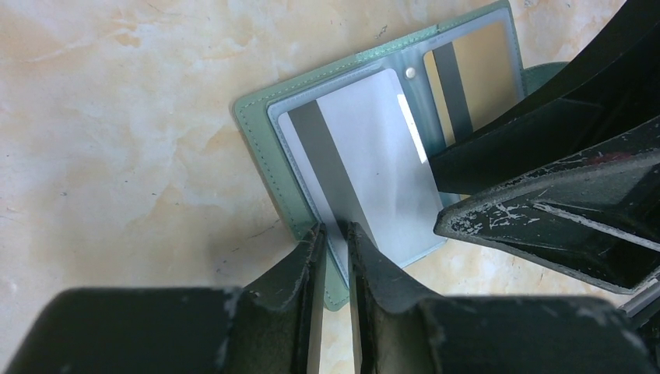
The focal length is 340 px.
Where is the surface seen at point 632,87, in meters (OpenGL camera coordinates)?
(0.119, 0.040, -0.133)

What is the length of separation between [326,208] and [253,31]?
80 millimetres

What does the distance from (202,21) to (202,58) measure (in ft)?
0.046

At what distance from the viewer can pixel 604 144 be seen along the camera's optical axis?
111mm

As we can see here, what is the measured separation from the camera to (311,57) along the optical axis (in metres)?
0.152

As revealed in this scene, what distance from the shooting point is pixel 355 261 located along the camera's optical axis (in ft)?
0.336

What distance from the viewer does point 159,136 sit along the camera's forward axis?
0.122 metres

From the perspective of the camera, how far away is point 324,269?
0.137 m

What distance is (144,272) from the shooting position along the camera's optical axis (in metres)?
0.120

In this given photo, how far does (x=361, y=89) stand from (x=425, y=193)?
58mm

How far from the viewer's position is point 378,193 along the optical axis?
15.5 centimetres

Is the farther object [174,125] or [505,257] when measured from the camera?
[505,257]

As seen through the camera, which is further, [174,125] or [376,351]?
[174,125]

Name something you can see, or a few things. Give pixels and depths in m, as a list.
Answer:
- pale card [366, 155]: 0.151 m
- desk [117, 155]: 0.115 m
- holder [256, 144]: 0.139 m

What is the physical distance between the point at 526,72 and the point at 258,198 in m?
0.186

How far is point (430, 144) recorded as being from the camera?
0.551 ft

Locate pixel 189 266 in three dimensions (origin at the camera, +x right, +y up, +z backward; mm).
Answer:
(-55, -30, -127)

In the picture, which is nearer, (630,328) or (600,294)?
(630,328)
